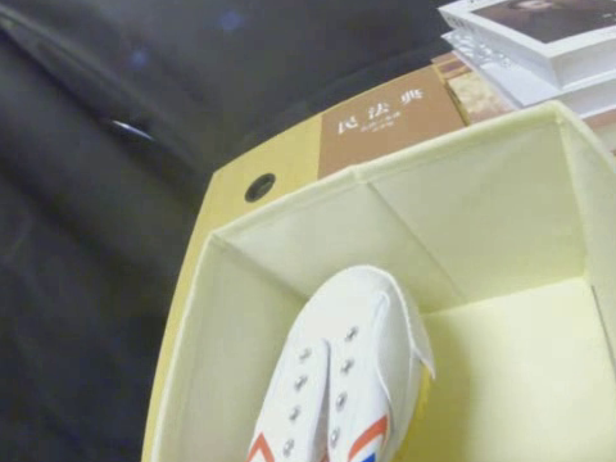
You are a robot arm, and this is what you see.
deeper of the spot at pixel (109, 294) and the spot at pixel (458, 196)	the spot at pixel (109, 294)
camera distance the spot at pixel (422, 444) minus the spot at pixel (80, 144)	-49.4 centimeters
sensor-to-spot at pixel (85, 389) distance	55.5 centimeters
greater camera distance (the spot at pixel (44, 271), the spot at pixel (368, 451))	the spot at pixel (44, 271)
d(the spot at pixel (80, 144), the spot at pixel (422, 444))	80.8 centimeters
